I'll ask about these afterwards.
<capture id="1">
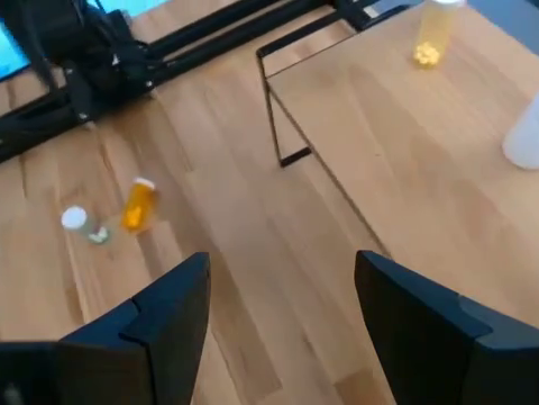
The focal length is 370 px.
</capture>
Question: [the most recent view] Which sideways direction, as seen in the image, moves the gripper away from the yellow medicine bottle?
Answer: left

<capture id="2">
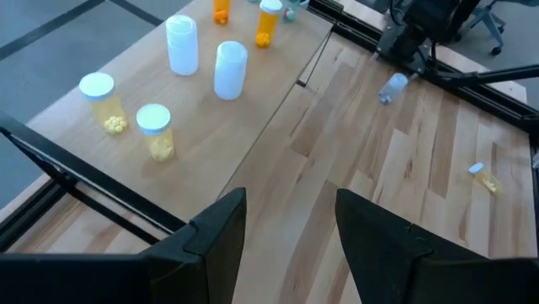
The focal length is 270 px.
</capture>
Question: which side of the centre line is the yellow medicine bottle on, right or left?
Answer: left

